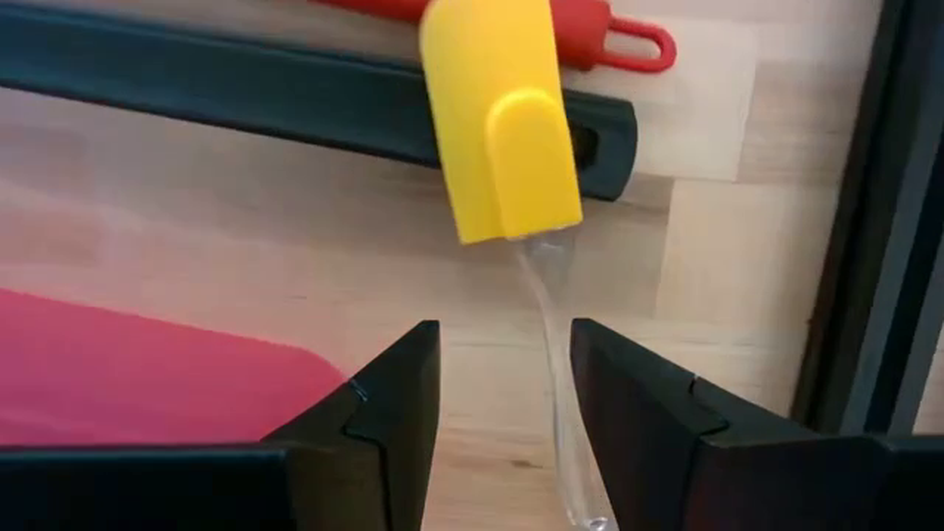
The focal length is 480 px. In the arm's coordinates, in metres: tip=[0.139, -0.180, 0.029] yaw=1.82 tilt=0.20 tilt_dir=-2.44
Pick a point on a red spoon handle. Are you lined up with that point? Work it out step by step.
Red spoon handle: at (592, 30)
Spot straight below the gripper: (515, 297)
Gap right in the image ≈ 0.018 m
Gap up in the image ≈ 0.075 m
Image right, in the arm's axes = (cos(yaw), sin(yaw)) = (cos(1.82), sin(1.82)) = (-0.247, 0.969)
Image up, in the arm's axes = (-sin(yaw), cos(yaw)) = (-0.969, -0.247)
Move = gap right × image right + gap up × image up = 0.018 × (-0.247, 0.969) + 0.075 × (-0.969, -0.247) = (-0.077, -0.001) m
New position = tip + move = (0.139, -0.180) + (-0.077, -0.001) = (0.062, -0.181) m
Distance to move = √((-0.077)² + (-0.001)²) = 0.077 m
Lined up (within 0.02 m)? 0.077 ≥ 0.02, so no
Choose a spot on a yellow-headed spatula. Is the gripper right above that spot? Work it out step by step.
Yellow-headed spatula: at (499, 126)
Spot straight below the gripper: (515, 297)
Gap right in the image ≈ -0.005 m
Gap up in the image ≈ 0.049 m
Image right, in the arm's axes = (cos(yaw), sin(yaw)) = (cos(1.82), sin(1.82)) = (-0.247, 0.969)
Image up, in the arm's axes = (-sin(yaw), cos(yaw)) = (-0.969, -0.247)
Move = gap right × image right + gap up × image up = -0.005 × (-0.247, 0.969) + 0.049 × (-0.969, -0.247) = (-0.046, -0.017) m
New position = tip + move = (0.139, -0.180) + (-0.046, -0.017) = (0.093, -0.197) m
Distance to move = √((-0.046)² + (-0.017)²) = 0.049 m
Lined up (within 0.02 m)? 0.049 ≥ 0.02, so no
